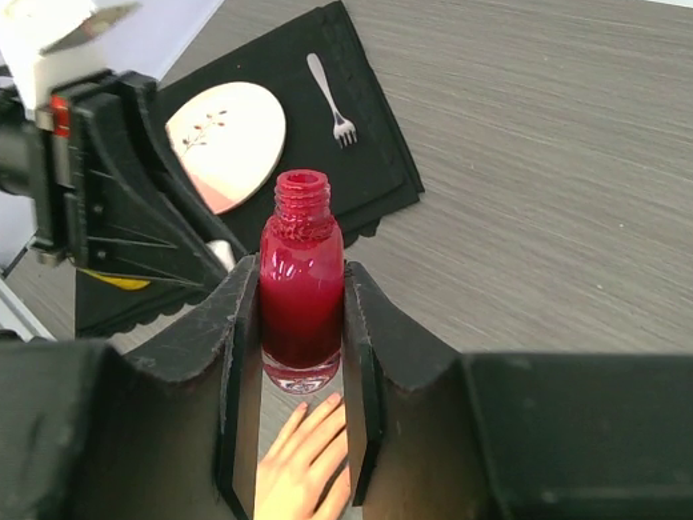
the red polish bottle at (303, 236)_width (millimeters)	19
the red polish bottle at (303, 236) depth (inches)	4.6
